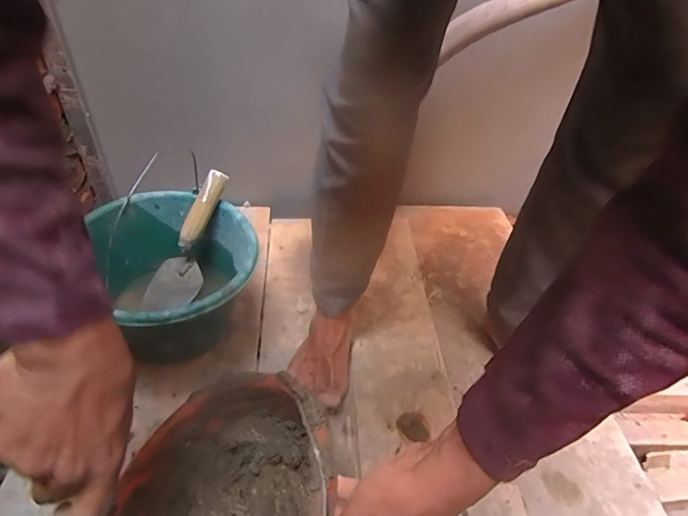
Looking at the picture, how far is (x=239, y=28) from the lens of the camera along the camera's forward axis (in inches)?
30.16

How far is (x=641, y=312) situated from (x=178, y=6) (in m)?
0.751

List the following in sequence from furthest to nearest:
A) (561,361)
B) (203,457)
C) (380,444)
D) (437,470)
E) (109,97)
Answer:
(109,97) → (380,444) → (203,457) → (437,470) → (561,361)

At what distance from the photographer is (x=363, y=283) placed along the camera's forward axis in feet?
2.136

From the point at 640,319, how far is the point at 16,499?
671mm

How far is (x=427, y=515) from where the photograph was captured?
0.860 feet

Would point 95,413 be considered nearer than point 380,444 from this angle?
Yes

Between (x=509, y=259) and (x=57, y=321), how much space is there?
55.8 cm

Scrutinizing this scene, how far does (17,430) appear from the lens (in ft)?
0.809

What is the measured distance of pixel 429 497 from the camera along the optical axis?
0.260 m

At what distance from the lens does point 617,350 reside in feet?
0.743

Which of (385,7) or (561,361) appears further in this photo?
(385,7)

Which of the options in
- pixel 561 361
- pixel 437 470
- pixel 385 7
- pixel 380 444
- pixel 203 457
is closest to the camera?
pixel 561 361

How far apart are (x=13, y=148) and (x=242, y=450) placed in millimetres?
380

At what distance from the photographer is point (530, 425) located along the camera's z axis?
24.4 centimetres

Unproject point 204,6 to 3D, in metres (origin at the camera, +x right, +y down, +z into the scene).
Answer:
(-0.233, -0.421, 0.706)

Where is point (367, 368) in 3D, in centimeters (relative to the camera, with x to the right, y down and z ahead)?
(3.7, 17.7, 68.1)

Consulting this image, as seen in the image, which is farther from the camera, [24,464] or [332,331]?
[332,331]

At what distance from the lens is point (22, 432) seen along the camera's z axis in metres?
0.248

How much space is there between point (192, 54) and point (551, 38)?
2.204 ft

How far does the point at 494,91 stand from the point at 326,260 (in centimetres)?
57.6

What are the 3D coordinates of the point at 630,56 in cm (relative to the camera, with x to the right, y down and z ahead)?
(25.1, -17.7, 38.2)

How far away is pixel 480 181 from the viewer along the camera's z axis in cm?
97.4
